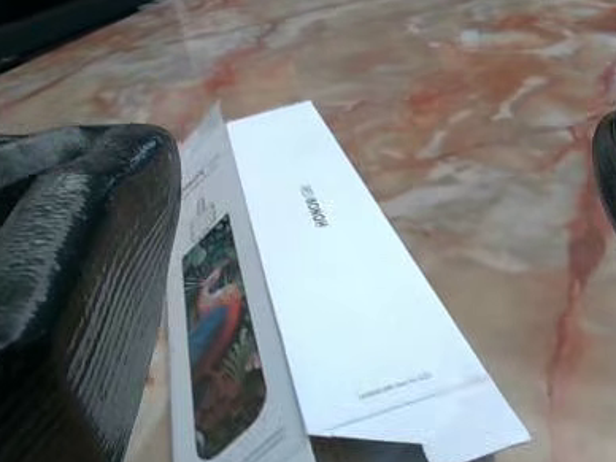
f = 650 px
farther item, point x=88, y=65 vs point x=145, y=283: point x=88, y=65
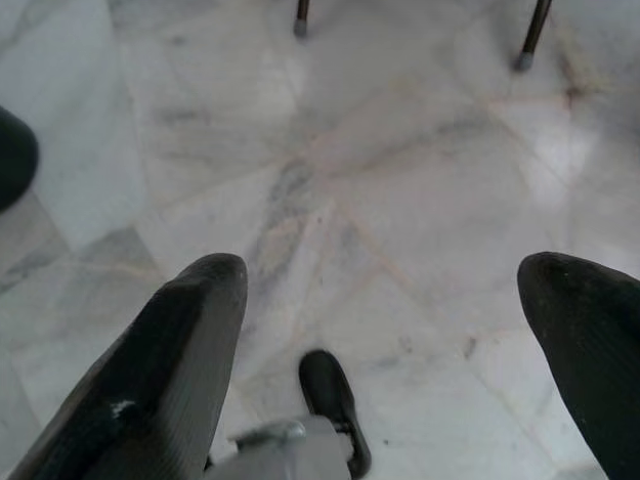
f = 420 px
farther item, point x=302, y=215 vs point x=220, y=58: point x=220, y=58
